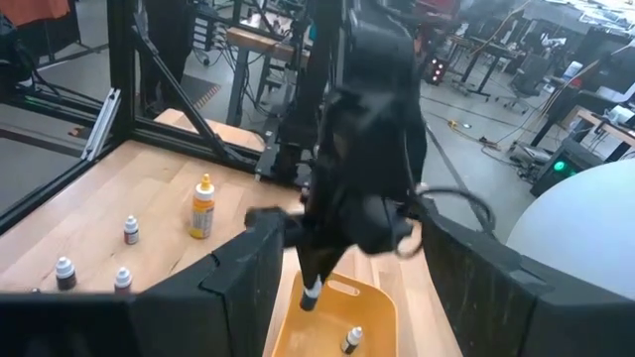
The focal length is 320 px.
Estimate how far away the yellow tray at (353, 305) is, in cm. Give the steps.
True size ≈ 15.3 cm
Edges: (287, 314), (396, 314)
Size in the image = 396 − 287 = 109 px
Distance from the camera = focal length × true size / size in the image = 320 × 15.3 / 109 = 44.9 cm
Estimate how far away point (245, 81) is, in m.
2.008
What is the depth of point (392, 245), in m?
0.269
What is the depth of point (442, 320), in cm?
54.0
